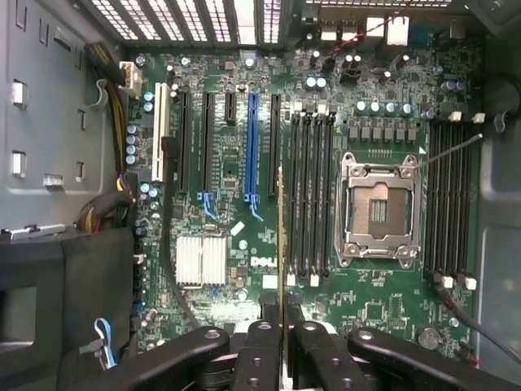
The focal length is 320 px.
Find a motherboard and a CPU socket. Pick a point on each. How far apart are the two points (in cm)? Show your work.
Motherboard: pixel (350, 124), depth: about 29.0 cm
CPU socket: pixel (377, 211), depth: about 29.0 cm
Offset in the image plane: about 8.3 cm
Depth offset = 29.0 - 29.0 = 0.0 cm
Total distance = sqrt(offset in the image plane^2 + depth offset^2) = sqrt(8.3^2 + 0.0^2) = 8.3 cm
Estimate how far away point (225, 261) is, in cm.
28.6
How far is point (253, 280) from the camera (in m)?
0.295
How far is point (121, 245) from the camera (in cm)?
25.1
